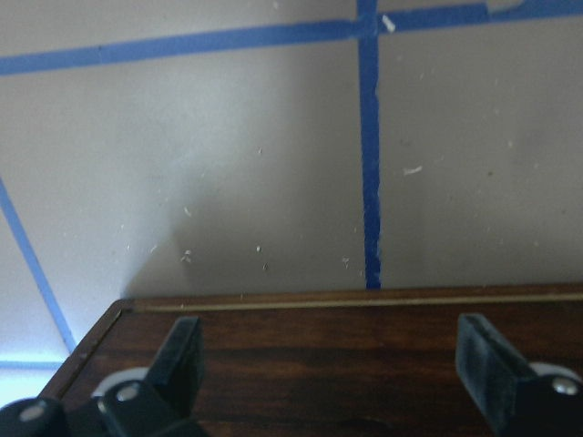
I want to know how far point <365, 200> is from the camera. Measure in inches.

about 9.8 inches

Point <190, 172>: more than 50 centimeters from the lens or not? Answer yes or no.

no

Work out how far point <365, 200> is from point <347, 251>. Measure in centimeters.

about 3.7 centimeters

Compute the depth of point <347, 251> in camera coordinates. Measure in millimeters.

about 265 millimeters

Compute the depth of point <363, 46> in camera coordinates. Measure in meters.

about 0.210 meters

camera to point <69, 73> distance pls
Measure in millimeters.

about 235 millimeters

